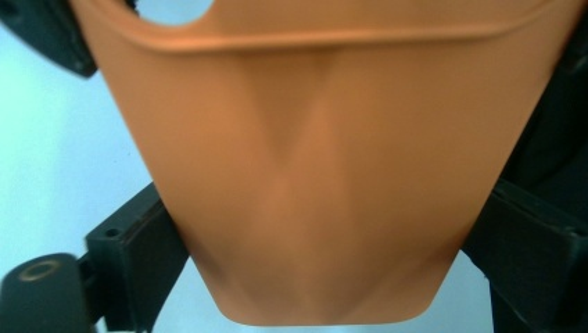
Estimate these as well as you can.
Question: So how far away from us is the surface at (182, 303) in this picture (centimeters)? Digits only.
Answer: 16.0

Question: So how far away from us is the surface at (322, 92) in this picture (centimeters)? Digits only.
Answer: 4.6

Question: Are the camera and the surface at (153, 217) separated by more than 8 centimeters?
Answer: No.

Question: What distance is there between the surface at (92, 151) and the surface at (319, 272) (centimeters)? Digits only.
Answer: 16.6

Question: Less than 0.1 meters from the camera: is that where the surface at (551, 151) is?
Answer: No.

